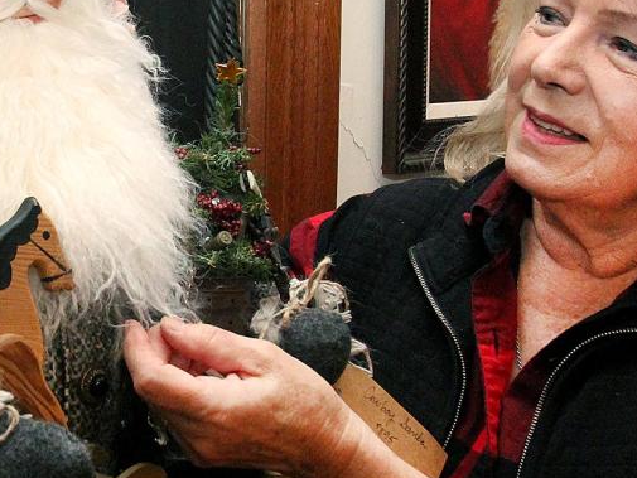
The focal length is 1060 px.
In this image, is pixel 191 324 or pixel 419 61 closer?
pixel 191 324

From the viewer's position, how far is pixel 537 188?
1063mm

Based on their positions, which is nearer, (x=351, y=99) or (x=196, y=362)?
(x=196, y=362)

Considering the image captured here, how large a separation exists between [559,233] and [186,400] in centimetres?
49

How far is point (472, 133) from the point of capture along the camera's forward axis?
4.30 ft

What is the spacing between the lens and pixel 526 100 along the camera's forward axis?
1085mm

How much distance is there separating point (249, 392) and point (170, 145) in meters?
0.31

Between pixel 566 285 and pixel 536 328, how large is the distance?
0.18ft

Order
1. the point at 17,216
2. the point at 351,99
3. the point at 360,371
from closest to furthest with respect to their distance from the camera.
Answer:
the point at 17,216
the point at 360,371
the point at 351,99

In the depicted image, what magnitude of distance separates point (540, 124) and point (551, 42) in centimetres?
8

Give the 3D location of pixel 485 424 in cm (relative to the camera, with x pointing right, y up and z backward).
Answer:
(16, -19, -110)

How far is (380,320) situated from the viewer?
1152mm

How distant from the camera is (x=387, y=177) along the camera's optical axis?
1896 mm

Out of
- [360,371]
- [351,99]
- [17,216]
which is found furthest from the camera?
[351,99]

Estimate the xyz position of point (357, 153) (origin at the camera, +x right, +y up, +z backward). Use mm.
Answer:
(64, 147, -1860)

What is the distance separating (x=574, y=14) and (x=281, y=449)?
1.70ft

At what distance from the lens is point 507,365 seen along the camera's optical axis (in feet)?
3.65

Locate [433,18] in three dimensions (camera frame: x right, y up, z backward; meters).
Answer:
(0.19, 0.37, -1.86)

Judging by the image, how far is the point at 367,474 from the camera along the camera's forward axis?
3.02ft

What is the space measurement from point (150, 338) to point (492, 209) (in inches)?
17.3

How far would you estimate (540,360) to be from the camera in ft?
3.49

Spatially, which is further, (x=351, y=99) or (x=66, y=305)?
(x=351, y=99)

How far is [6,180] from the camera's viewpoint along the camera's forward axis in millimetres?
857
